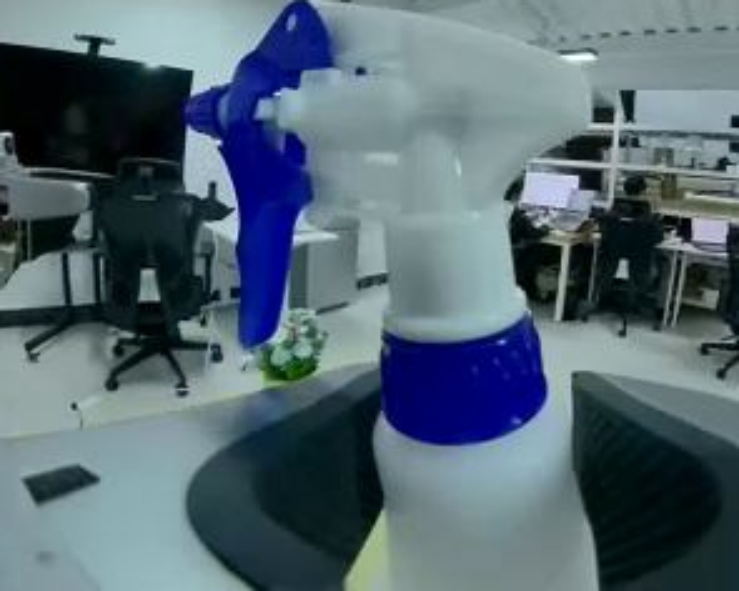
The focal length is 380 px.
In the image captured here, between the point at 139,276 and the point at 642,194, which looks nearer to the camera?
the point at 139,276

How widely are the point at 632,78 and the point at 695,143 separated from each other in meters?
1.08

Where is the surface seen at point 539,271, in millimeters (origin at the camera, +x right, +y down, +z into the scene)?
(1585, -174, 3379)

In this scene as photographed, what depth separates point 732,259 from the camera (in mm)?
1627

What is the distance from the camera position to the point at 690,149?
242.8 cm

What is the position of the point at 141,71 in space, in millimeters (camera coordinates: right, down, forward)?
(-1411, -1169, 1931)

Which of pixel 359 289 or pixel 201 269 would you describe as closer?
pixel 201 269

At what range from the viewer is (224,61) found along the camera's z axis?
8.009 ft

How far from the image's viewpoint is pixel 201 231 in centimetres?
228.2

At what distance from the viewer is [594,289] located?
299.9 cm

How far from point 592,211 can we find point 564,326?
3.616ft

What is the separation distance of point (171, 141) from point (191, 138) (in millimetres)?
418

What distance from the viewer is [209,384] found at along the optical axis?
2.14 meters

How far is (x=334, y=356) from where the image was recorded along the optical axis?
8.282 feet

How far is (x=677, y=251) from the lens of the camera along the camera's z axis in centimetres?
235.9

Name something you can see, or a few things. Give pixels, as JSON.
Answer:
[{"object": "spray bottle", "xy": [449, 374]}]

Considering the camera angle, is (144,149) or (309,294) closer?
(144,149)

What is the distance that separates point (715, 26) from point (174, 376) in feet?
15.61
